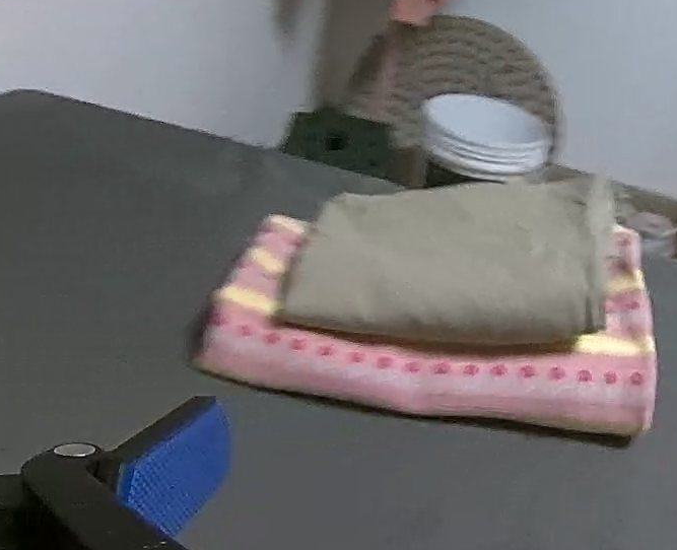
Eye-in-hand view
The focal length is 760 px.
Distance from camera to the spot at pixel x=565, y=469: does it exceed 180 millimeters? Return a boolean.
true

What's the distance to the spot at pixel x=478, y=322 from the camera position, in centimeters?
38.5

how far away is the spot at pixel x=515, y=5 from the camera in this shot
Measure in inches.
63.6

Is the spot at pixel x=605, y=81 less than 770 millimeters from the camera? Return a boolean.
false

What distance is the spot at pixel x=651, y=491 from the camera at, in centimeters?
34.7

